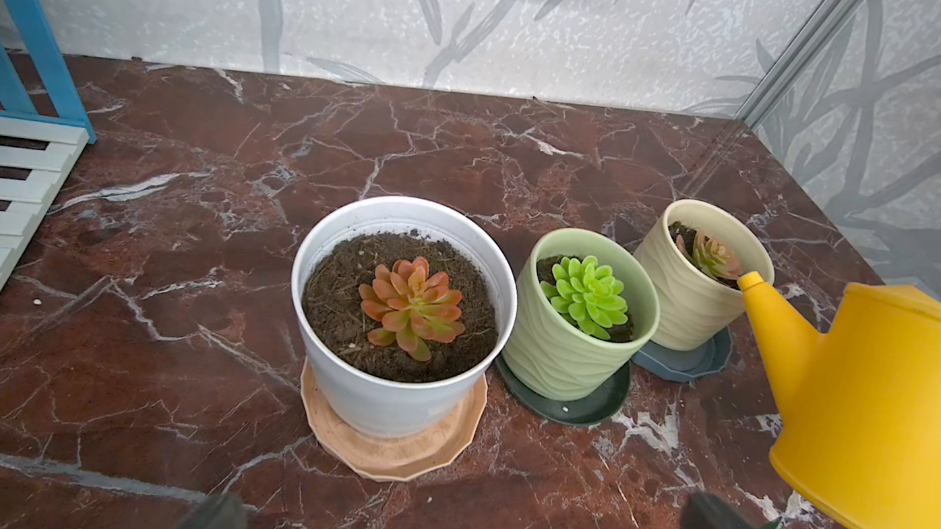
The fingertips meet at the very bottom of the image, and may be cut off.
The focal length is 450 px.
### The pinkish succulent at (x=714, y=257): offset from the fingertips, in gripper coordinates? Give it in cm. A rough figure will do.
right: 22, down: 9, forward: 29

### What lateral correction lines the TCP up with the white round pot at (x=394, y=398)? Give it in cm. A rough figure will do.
left: 3

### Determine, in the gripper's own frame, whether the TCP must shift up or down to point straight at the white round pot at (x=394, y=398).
down

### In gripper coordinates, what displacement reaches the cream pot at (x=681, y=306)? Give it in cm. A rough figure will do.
right: 19, down: 12, forward: 27

